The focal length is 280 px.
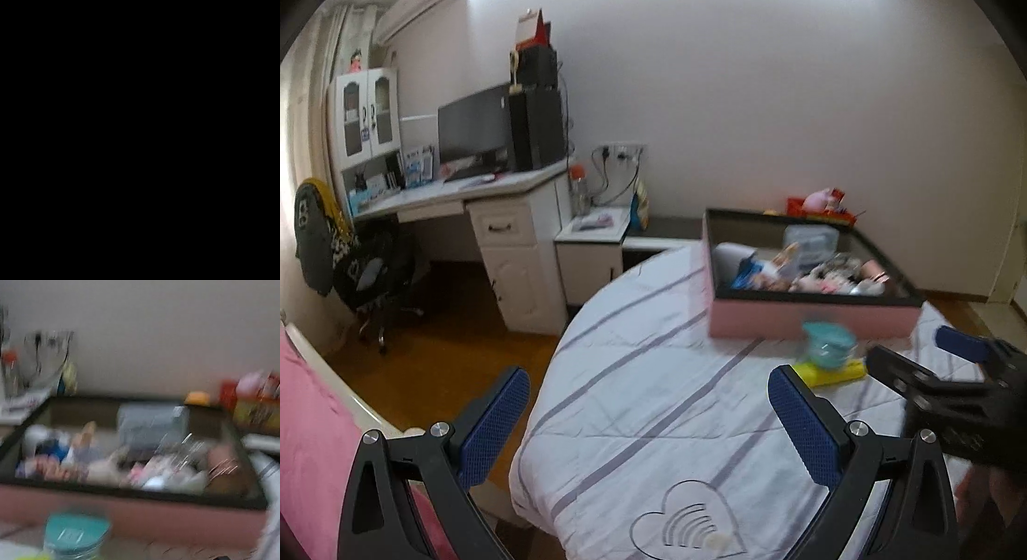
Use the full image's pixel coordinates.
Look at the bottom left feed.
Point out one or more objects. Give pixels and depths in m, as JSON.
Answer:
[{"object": "teal-lidded round container", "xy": [77, 543], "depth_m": 0.176}]

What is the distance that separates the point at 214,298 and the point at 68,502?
51.27 inches

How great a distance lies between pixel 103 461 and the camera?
276 mm

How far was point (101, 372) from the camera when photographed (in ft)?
4.67

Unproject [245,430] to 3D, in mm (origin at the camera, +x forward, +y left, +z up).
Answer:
(1234, -491, -28)

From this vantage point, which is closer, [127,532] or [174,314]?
[127,532]

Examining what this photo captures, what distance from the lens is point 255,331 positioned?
4.247 feet

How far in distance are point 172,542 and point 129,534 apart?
0.04 metres

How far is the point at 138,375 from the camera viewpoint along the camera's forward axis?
142.3cm

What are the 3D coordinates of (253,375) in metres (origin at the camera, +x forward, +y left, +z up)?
(1.256, -0.546, 0.231)

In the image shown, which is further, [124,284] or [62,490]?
[124,284]

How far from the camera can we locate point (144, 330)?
1.33m

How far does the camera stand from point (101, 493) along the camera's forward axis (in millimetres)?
223

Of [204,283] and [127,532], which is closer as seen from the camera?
[127,532]

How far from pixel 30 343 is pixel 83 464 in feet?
4.21

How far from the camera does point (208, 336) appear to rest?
1.33 meters

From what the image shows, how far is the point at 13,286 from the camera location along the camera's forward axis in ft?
4.11

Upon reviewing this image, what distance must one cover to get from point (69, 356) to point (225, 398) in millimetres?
800
